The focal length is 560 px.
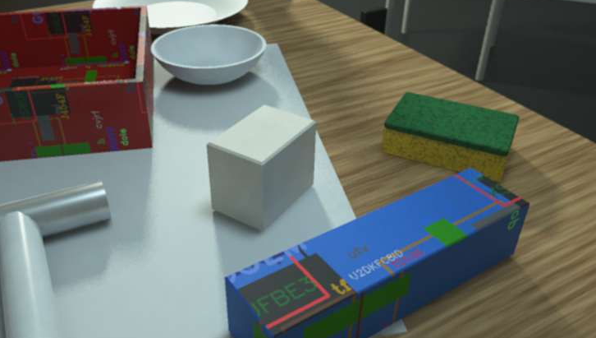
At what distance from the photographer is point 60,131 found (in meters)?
0.420

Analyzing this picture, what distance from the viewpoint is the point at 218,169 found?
1.165ft

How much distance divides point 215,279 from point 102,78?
11.85 inches

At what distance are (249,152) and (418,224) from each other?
10.9cm

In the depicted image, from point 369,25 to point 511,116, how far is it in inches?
64.98

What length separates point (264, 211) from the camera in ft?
1.158

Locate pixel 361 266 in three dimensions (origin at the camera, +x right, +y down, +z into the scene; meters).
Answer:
(0.032, 0.049, 0.281)

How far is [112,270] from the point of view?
0.330 m

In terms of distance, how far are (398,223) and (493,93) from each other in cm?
28.6

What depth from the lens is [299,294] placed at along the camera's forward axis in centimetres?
26.3

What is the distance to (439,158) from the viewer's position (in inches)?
16.78

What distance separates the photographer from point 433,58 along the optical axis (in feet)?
7.664

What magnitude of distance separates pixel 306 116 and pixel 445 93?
0.471 feet

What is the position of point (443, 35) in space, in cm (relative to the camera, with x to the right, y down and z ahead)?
(66.1, -60.4, 255.7)

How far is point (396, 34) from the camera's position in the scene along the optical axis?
2565mm

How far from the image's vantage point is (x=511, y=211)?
320mm

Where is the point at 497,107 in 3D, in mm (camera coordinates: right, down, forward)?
(182, -56, 517)

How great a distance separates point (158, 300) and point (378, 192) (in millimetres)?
175
